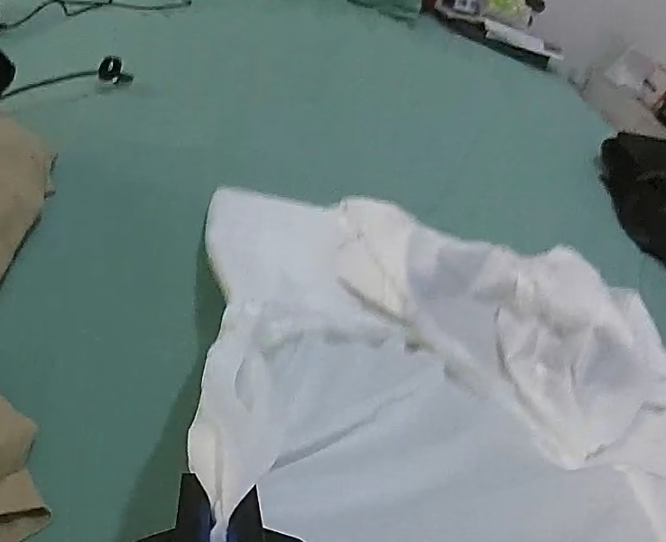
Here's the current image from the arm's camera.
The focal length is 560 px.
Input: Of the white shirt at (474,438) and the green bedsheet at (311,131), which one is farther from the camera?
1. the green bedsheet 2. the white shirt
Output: 1. the green bedsheet
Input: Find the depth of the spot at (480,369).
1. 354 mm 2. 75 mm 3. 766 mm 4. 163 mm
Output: 1. 354 mm
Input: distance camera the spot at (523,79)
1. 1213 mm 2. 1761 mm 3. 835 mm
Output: 1. 1213 mm
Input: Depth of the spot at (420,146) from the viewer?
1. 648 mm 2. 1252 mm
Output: 1. 648 mm
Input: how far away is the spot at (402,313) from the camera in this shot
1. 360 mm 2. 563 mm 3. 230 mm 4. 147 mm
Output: 1. 360 mm
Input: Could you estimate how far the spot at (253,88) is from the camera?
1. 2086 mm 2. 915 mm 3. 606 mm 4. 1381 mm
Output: 3. 606 mm
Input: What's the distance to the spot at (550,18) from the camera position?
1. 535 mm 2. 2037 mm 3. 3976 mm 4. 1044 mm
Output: 2. 2037 mm
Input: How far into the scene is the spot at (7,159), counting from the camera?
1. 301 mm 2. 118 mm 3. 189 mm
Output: 1. 301 mm
